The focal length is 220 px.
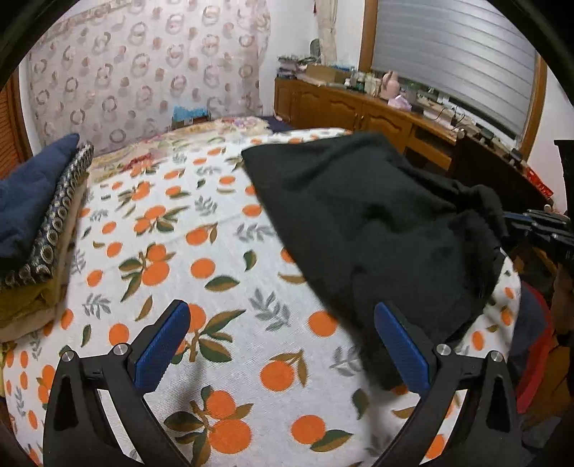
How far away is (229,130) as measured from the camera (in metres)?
1.05

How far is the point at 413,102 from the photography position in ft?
3.51

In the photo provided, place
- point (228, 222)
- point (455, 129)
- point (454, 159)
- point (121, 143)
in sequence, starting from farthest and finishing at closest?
point (121, 143), point (455, 129), point (454, 159), point (228, 222)

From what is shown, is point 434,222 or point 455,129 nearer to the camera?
point 434,222

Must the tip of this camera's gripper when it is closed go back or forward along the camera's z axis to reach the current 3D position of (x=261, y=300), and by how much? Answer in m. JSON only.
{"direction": "forward", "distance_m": 0.022}

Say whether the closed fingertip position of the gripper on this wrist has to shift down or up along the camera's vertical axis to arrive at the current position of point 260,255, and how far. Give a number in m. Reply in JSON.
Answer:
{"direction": "up", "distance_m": 0.024}

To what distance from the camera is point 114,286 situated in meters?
0.14

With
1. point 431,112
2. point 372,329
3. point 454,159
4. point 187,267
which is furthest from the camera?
point 431,112

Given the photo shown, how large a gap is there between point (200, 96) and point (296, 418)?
79.31 inches

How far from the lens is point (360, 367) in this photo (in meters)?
0.12

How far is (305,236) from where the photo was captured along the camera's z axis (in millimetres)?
184

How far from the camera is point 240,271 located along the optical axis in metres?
0.17

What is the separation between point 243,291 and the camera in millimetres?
157

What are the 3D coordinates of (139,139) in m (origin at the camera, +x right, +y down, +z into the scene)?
(-1.188, -0.847, 1.410)

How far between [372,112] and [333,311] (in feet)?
4.37

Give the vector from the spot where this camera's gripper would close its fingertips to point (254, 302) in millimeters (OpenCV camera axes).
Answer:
(-19, 8, 22)

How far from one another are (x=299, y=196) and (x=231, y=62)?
75.03 inches

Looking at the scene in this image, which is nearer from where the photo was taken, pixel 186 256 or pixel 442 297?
pixel 442 297

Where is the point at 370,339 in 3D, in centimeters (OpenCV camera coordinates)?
(5.5, 6.1, 12.2)

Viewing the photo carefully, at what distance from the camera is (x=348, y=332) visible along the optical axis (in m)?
0.14

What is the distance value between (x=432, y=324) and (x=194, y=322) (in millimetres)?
163

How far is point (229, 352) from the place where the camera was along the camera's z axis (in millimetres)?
126

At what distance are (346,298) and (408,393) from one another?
0.284 ft

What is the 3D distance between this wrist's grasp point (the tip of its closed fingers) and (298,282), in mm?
37

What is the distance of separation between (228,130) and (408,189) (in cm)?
109.8

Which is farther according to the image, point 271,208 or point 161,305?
point 271,208

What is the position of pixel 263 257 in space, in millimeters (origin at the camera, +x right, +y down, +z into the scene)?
(-15, 13, 179)
